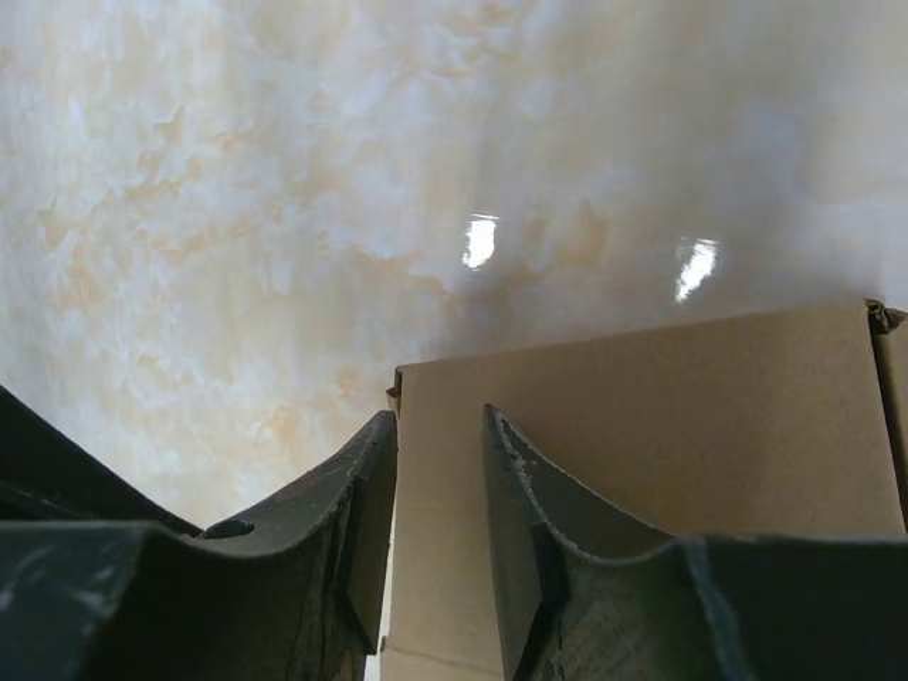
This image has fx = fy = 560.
For the fingers to line up with the plain brown cardboard box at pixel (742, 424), the hand should shift sixty-eight millimetres right.
In camera coordinates, the plain brown cardboard box has a depth of one hundred twenty-four millimetres.
